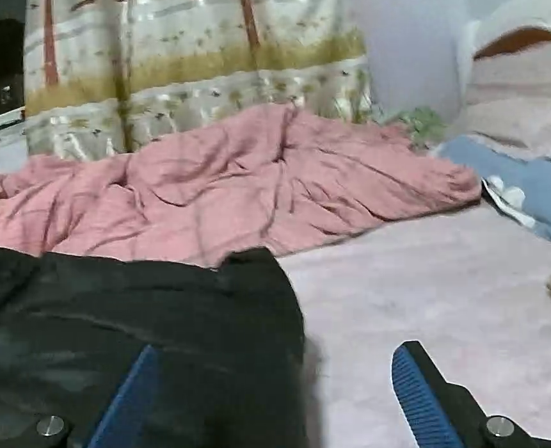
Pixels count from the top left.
<question>What's the 3D distance the spot at pixel (211,333) to the spot at pixel (463,50)? Round it.</question>
<answer>151 centimeters</answer>
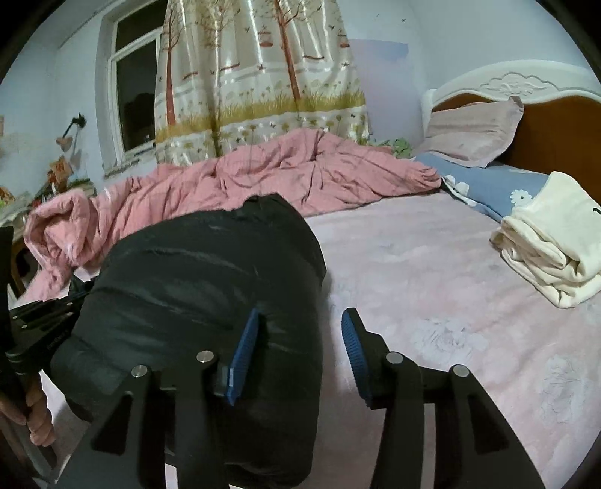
<question>What's the 3D distance the spot at pixel (473,250) to the spot at pixel (476,301)? Round it.</question>
<answer>14 centimeters</answer>
